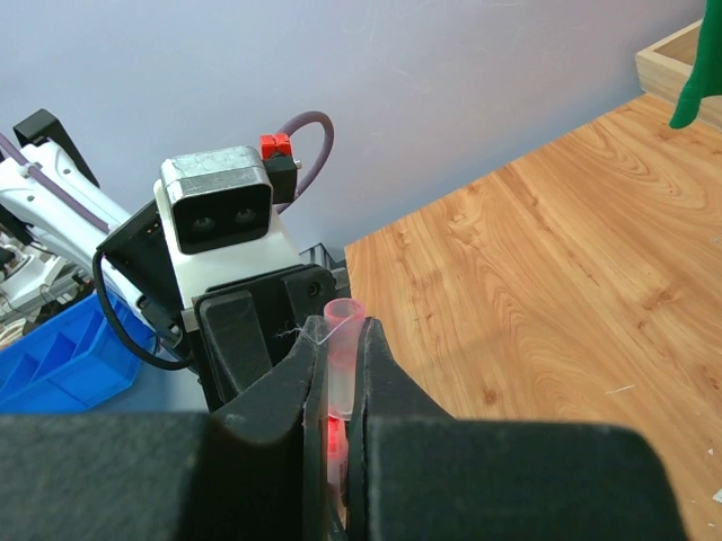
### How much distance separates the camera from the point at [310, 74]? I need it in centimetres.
I'd say 62.1 cm.

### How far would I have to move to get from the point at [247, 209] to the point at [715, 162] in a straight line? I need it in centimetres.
Just about 51.3 cm.

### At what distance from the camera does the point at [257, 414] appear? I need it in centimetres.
It's 7.7 cm away.

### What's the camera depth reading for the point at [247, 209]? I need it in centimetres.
Somewhere near 20.9 cm.

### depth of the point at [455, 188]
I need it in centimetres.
Depth: 72.6 cm.

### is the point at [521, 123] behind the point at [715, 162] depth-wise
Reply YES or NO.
YES

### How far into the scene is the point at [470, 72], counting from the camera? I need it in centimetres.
The point at [470, 72] sits about 63.6 cm away.

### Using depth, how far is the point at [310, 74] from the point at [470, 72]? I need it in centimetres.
It's about 21.1 cm.

